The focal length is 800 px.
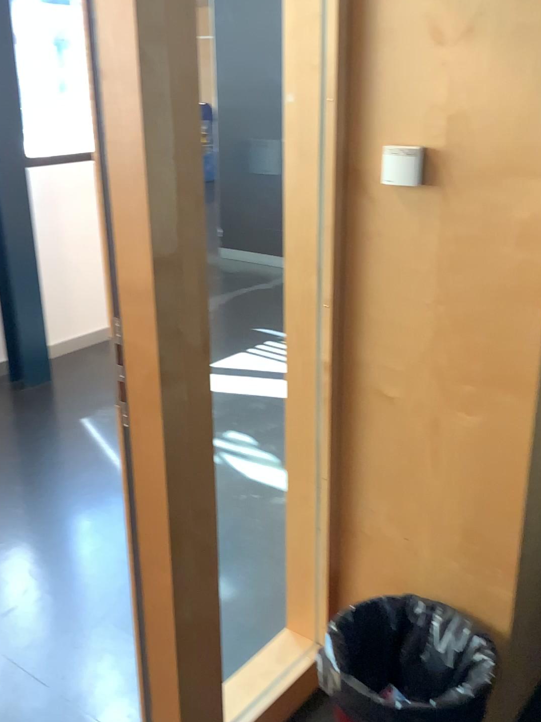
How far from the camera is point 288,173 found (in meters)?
1.82

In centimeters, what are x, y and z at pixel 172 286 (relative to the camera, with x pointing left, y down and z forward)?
(18, -13, 144)

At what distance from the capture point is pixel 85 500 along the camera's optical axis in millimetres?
3062

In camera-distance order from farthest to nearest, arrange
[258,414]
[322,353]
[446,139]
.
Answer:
[258,414] → [322,353] → [446,139]

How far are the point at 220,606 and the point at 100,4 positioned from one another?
160 centimetres

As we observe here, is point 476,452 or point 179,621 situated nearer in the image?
point 179,621

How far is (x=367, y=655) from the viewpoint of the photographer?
195 cm

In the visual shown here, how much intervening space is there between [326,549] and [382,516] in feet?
0.68

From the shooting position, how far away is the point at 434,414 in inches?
70.6

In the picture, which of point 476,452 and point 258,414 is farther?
point 258,414

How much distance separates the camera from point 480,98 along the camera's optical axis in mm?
1528

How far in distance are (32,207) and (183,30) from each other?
10.7ft

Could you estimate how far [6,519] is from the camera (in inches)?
116

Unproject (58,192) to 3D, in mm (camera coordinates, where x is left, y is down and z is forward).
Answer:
(1196, -953, 4539)

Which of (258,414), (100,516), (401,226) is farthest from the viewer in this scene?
(100,516)

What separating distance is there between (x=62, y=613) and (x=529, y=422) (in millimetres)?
1532

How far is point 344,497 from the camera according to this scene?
201 centimetres

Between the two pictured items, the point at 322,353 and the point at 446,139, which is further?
the point at 322,353

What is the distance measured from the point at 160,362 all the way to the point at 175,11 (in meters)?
0.59

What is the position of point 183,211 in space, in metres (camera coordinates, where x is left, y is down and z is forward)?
(0.15, -0.26, 1.37)

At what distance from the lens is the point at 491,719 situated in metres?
2.00

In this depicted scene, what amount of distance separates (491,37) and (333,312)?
2.17ft

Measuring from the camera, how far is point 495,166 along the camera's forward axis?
1.55 metres
